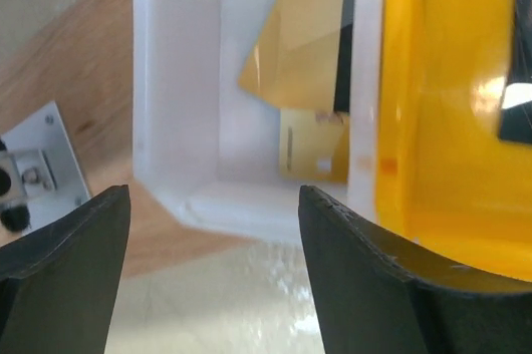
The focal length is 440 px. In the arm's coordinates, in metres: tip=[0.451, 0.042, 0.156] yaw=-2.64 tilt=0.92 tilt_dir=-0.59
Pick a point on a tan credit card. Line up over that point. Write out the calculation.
Tan credit card: pixel (314, 130)
Going straight down, the gripper lands at: (326, 160)
Error right in the image ≈ -0.007 m
Error up in the image ≈ 0.017 m
Image right, in the arm's axes = (cos(yaw), sin(yaw)) = (cos(-2.64), sin(-2.64)) = (-0.877, -0.481)
Image up, in the arm's axes = (-sin(yaw), cos(yaw)) = (0.481, -0.877)
Move = error right * image right + error up * image up = -0.007 * (-0.877, -0.481) + 0.017 * (0.481, -0.877) = (0.014, -0.012) m
Goal = tip + move = (0.451, 0.042) + (0.014, -0.012) = (0.465, 0.030) m
Length of the move = sqrt(0.014^2 + (-0.012)^2) = 0.018 m
Lined up already (within 0.02 m)? 0.018 < 0.02, so yes
